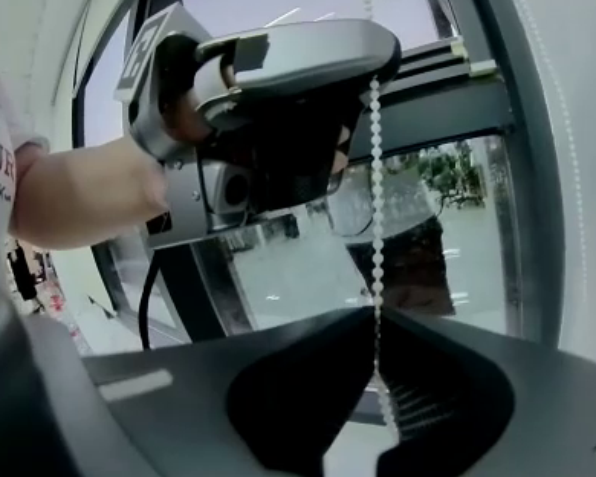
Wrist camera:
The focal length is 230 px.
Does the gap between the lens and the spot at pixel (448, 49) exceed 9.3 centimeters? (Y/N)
Y.
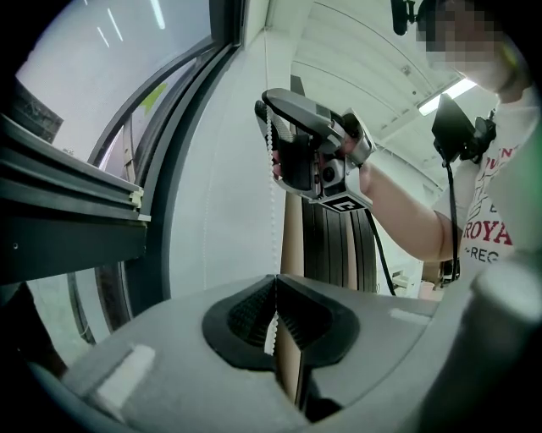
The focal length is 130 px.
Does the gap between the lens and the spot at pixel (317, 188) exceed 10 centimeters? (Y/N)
Y.
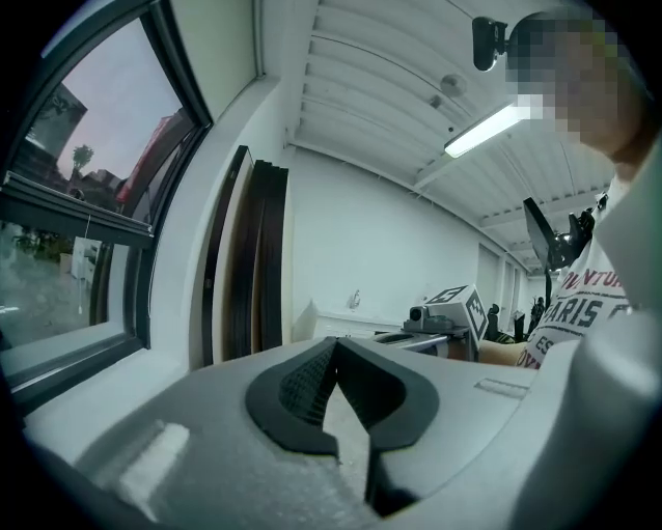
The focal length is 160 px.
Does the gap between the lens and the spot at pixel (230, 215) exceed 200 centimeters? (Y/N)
N.
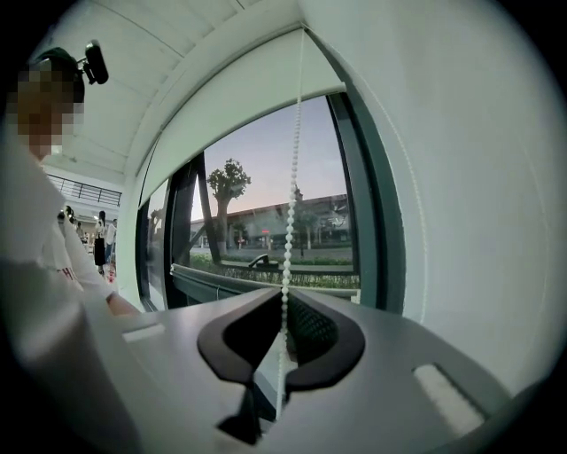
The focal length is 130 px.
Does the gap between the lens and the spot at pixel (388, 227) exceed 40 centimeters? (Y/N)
N.
